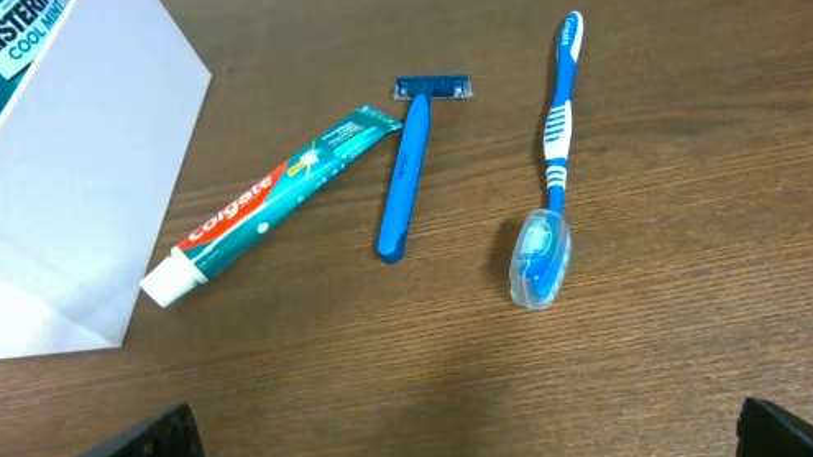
Turn the photo upside down with a half-turn. Is the toothpaste near (224, 237) then to the left or right of the blue plastic razor near (417, 89)?
right
Would pushing the toothpaste near (224, 237) to the right, as seen from the camera, move it toward the blue-and-white toothbrush near (537, 258)?
yes
